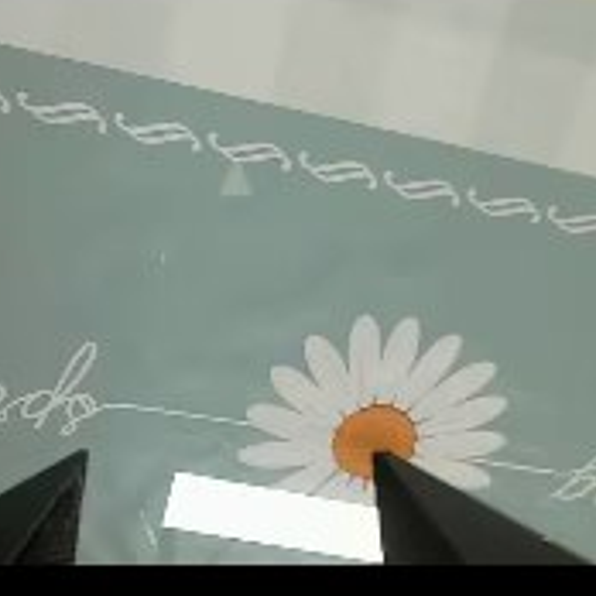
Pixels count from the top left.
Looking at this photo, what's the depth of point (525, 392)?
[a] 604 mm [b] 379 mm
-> b
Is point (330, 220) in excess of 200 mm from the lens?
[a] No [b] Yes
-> b
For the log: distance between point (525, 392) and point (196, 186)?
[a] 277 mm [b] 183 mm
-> b
